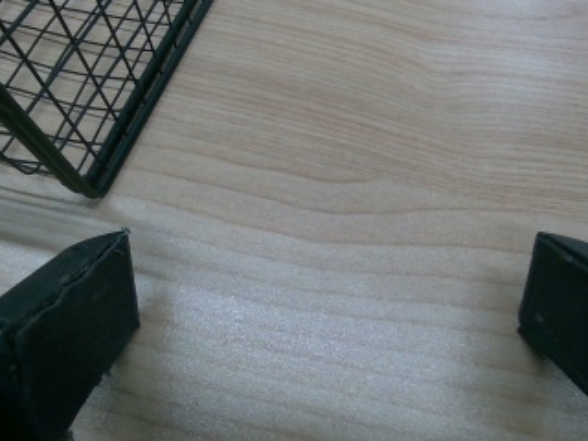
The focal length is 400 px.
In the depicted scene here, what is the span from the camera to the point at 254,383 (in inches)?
3.50

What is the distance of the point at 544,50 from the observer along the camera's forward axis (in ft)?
0.453

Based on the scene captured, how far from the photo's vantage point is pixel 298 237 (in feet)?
0.345

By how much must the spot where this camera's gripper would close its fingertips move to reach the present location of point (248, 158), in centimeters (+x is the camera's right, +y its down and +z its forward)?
(-2.2, -2.4, 0.4)

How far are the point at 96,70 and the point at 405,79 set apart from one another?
0.102m

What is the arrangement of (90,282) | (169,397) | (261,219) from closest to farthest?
(90,282), (169,397), (261,219)

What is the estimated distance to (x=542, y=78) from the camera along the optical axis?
132mm

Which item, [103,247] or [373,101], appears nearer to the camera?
[103,247]

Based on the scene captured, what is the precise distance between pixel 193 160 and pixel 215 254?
3.1 centimetres

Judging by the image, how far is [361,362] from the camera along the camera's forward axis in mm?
91

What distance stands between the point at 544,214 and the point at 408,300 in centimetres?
4.7

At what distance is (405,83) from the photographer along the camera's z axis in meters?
0.130

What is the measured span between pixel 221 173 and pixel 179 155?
1.4 centimetres

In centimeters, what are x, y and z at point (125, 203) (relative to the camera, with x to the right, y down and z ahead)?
(-4.6, -0.5, 11.0)

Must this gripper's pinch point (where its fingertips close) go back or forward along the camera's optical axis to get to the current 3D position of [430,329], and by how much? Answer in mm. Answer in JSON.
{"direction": "back", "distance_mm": 18}

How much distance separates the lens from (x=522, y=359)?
91 mm

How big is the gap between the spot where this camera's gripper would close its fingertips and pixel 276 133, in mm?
37

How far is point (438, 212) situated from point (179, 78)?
0.092m

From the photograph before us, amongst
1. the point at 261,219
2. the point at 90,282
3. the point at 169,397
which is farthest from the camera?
the point at 261,219

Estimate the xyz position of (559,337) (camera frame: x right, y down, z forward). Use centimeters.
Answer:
(5.0, 2.2, 7.5)

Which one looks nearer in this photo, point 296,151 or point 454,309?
point 454,309

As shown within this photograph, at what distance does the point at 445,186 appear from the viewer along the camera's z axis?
0.369 ft

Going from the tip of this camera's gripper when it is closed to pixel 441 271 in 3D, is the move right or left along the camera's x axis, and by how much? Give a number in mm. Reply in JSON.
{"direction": "right", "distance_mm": 29}

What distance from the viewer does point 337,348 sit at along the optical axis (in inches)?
3.64

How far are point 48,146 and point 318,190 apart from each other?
2.60 inches

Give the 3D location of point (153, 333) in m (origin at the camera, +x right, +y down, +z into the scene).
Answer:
(-0.033, 0.027, 0.094)

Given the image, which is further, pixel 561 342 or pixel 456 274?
pixel 456 274
